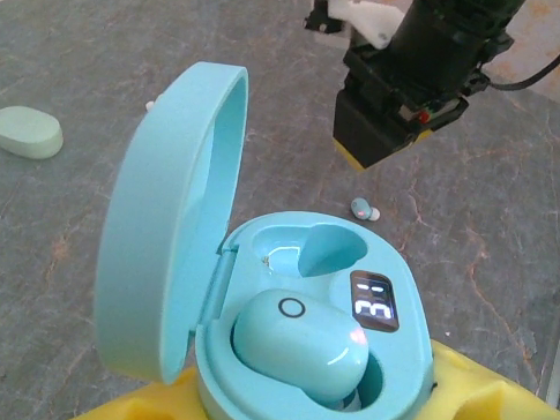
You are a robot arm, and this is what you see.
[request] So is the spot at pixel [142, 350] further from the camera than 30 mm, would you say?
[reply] Yes.
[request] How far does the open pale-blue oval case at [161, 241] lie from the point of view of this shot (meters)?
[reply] 0.058 m.
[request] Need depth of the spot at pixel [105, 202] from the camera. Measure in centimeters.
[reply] 39.0 cm.
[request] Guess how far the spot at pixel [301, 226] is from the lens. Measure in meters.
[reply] 0.102 m.
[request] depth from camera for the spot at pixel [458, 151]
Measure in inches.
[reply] 19.7 in.
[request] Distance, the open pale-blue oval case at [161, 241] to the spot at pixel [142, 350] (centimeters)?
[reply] 1.6 cm.
